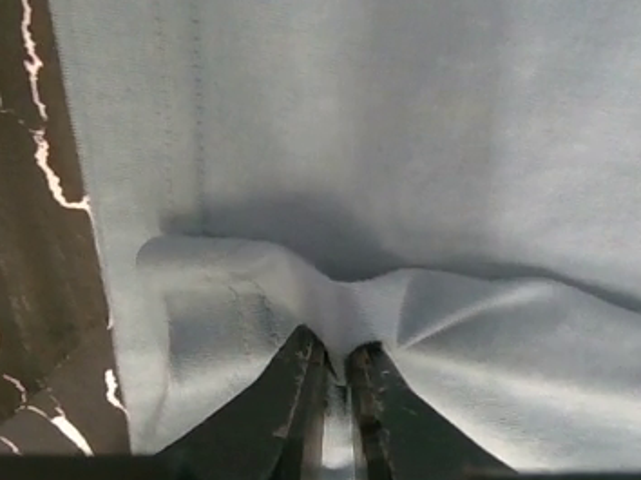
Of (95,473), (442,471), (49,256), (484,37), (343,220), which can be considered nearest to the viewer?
(95,473)

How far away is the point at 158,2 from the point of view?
126 millimetres

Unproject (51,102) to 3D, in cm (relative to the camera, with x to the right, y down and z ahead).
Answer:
(-5.3, -2.7, 14.2)

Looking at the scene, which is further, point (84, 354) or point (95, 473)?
point (84, 354)

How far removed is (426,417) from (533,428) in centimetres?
7.8

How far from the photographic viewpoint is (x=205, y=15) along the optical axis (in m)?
0.126

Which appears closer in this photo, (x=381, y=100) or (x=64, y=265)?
(x=381, y=100)

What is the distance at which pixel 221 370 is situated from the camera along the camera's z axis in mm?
166

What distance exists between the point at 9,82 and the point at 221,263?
55 mm

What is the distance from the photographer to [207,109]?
0.135m

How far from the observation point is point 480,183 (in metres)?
0.132

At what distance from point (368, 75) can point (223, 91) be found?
27mm

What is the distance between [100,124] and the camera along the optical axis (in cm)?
14.2

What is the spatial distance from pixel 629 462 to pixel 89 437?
14.2cm

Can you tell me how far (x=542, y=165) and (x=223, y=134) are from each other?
0.198 feet

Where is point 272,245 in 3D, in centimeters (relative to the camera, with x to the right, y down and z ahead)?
(-1.0, 0.1, 14.7)

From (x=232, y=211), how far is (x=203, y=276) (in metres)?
0.017

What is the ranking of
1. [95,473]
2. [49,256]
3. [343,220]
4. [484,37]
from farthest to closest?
[49,256]
[343,220]
[484,37]
[95,473]

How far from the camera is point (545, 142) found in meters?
0.126

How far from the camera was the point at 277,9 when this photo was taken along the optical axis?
0.123m

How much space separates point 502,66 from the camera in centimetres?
12.1

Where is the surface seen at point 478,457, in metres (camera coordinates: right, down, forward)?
(0.019, 0.026, 0.082)

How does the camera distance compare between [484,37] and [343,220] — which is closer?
[484,37]
